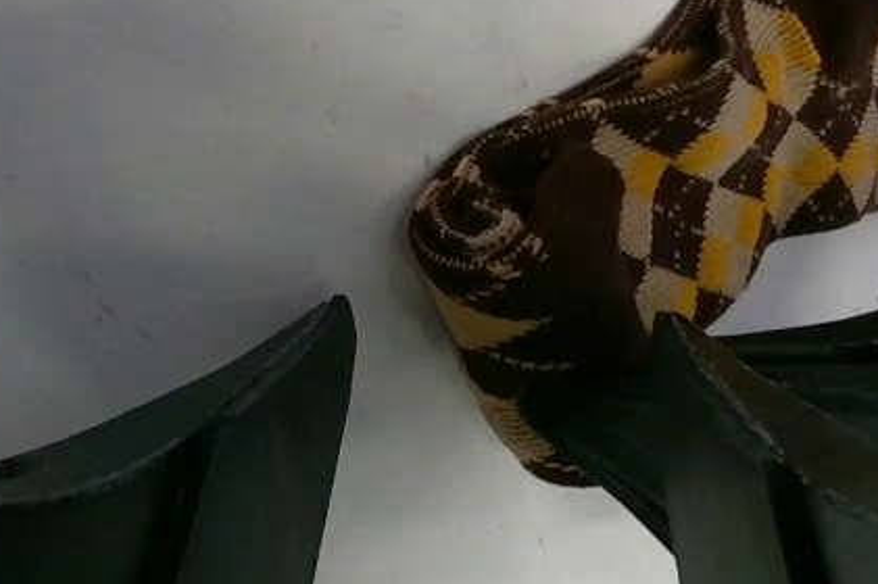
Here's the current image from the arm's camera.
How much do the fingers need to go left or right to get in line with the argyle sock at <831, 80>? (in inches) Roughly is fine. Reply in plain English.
The off-center distance of the argyle sock at <831, 80> from the gripper centerline is 3 in right.

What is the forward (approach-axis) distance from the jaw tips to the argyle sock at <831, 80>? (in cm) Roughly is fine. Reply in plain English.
The approach-axis offset between the TCP and the argyle sock at <831, 80> is 8 cm.

